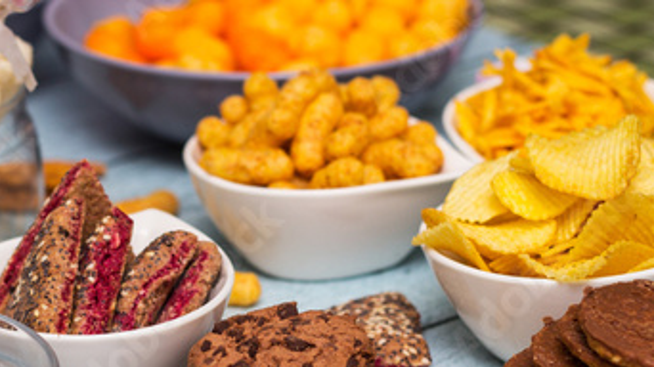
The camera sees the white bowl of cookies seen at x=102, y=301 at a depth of 0.665 metres.
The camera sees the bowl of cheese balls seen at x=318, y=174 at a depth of 0.763 metres.
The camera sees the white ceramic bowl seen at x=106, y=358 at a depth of 0.652 metres.
